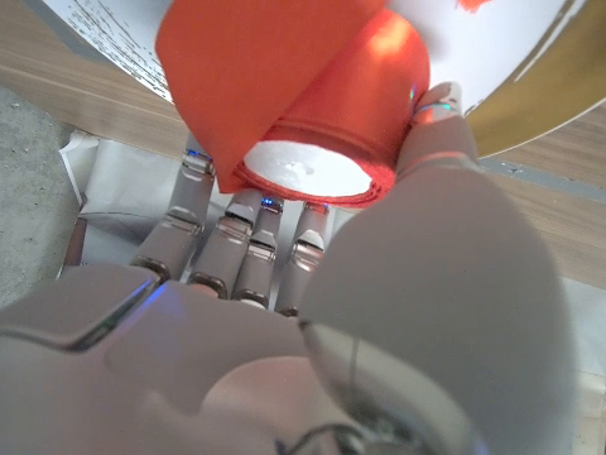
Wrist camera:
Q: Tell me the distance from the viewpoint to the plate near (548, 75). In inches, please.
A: The camera sees the plate near (548, 75) at a depth of 4.5 in.
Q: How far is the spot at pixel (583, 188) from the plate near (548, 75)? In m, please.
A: Going straight from the spot at pixel (583, 188) to the plate near (548, 75) covers 0.136 m.
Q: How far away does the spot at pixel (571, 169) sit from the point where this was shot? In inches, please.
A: The spot at pixel (571, 169) appears at a camera distance of 7.4 in.
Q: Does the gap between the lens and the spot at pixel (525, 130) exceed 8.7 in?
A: No
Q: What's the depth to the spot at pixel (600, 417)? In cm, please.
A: The spot at pixel (600, 417) appears at a camera distance of 45.2 cm.
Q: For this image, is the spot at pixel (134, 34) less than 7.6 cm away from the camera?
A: No
